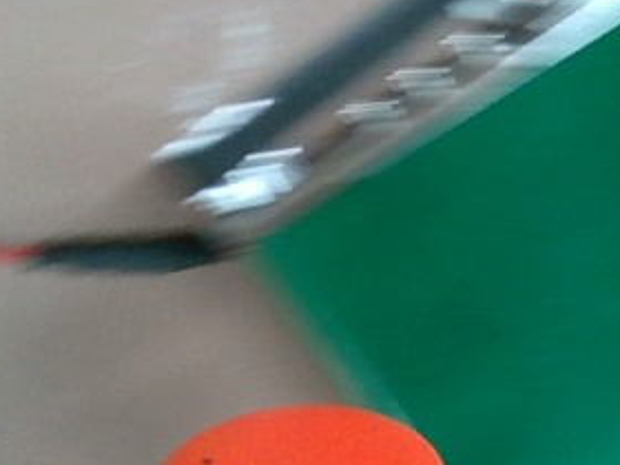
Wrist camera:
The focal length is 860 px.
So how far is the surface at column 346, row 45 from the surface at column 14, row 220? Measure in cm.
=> approximately 12.4 cm
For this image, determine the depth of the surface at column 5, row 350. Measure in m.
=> approximately 0.282 m
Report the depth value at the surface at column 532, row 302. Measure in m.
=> approximately 0.214 m
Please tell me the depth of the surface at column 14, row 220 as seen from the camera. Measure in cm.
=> approximately 26.9 cm
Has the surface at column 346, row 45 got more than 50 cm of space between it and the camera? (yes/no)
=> no
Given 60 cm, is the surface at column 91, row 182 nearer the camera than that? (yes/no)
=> yes
